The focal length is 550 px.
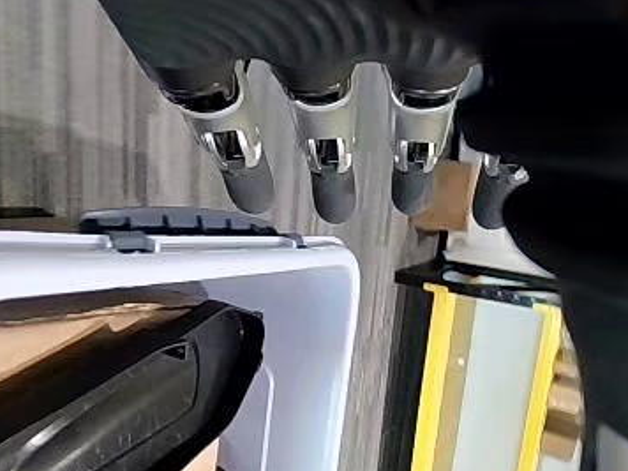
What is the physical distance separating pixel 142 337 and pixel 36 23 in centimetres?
46.4

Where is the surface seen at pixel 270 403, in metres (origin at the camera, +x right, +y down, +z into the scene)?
(-0.042, 0.159, 0.511)

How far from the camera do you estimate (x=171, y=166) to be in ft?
2.84

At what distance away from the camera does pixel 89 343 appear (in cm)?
32.8

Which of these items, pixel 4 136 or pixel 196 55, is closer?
pixel 196 55

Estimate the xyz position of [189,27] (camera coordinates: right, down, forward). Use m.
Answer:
(-0.019, -0.032, 0.095)

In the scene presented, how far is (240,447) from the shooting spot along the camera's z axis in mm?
496

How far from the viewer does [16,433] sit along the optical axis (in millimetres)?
273

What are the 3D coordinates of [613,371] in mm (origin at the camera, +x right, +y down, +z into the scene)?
(33, 15, 57)

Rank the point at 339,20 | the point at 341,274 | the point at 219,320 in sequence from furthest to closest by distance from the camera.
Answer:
the point at 341,274, the point at 219,320, the point at 339,20

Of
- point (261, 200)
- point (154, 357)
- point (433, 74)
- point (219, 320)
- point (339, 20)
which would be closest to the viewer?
point (339, 20)

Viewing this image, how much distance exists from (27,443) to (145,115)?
59.1cm

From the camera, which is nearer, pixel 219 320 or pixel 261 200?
pixel 261 200

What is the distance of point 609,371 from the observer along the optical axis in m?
0.06

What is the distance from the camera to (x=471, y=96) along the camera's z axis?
71mm

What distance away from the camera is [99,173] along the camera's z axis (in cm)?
75.8

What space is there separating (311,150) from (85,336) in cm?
21.6

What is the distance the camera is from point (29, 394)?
0.959 ft

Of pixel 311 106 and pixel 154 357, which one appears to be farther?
pixel 154 357

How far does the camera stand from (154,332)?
364 millimetres

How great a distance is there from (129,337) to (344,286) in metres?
0.19

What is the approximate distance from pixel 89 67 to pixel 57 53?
4.4 centimetres
